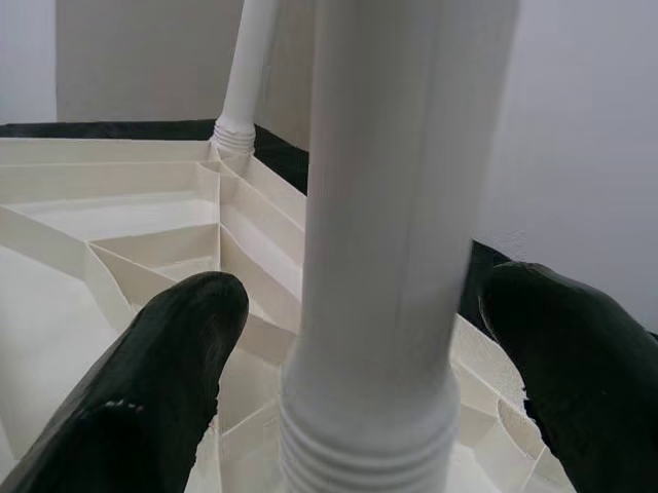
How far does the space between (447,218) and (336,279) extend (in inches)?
0.89

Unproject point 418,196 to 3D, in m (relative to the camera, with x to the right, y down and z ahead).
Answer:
(0.015, -0.007, 0.067)

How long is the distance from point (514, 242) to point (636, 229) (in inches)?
5.14

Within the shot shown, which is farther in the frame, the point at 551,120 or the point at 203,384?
the point at 551,120

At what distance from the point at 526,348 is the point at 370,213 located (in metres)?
0.043

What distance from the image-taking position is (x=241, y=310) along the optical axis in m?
0.085

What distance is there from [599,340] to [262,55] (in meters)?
0.444

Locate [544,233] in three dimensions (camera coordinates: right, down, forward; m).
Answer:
(0.272, -0.009, 0.521)

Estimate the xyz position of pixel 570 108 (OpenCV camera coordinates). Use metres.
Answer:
(0.282, -0.156, 0.483)

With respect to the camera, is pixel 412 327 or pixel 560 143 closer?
pixel 412 327

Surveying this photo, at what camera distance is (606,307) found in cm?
7.2

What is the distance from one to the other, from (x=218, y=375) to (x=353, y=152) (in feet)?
0.170

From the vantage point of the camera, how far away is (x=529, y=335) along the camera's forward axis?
8.1cm

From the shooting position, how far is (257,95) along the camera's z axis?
453 millimetres

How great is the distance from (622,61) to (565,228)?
19.1 cm

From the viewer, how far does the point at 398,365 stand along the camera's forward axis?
3.20 inches

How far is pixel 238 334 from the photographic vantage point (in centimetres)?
8.6

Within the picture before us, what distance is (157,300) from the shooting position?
0.258ft

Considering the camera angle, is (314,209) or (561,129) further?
(561,129)

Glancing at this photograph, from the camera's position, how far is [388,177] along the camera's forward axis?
0.066 meters

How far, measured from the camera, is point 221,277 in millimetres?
86
